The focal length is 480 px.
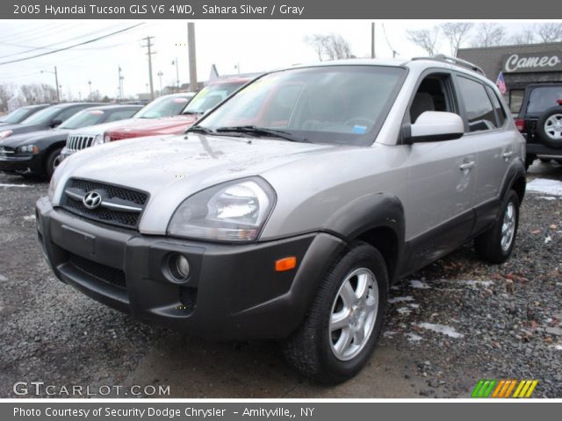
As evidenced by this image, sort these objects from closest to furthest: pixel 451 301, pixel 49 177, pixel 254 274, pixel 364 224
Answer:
pixel 254 274 < pixel 364 224 < pixel 451 301 < pixel 49 177

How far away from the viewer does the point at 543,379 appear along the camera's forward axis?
8.58 ft

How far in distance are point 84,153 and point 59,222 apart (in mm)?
571

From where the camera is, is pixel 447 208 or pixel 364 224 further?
pixel 447 208

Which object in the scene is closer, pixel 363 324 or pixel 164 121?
pixel 363 324

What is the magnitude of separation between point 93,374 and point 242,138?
163 centimetres

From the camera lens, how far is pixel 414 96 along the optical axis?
10.0ft

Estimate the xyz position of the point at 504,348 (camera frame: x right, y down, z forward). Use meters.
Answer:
(1.36, 0.84, 2.95)

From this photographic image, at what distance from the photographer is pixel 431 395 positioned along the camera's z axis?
8.15ft

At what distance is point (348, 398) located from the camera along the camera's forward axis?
8.04ft

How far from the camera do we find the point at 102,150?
2.91 meters

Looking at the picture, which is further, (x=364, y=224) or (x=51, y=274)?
(x=51, y=274)

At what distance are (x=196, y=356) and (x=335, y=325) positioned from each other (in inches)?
36.0

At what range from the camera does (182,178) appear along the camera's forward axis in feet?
7.28

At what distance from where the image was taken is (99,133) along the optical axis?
7.38 metres

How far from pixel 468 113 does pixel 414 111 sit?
2.70ft

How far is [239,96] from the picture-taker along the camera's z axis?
3.83 meters

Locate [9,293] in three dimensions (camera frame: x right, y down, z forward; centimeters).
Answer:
(-211, 64, 376)

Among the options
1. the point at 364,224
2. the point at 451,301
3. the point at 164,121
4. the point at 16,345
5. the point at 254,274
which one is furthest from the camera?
the point at 164,121

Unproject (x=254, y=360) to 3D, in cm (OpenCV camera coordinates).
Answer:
(-15, 86, 279)

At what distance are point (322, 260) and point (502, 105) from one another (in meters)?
3.34

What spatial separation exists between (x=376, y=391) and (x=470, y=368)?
60cm

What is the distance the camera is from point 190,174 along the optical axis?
2244 millimetres
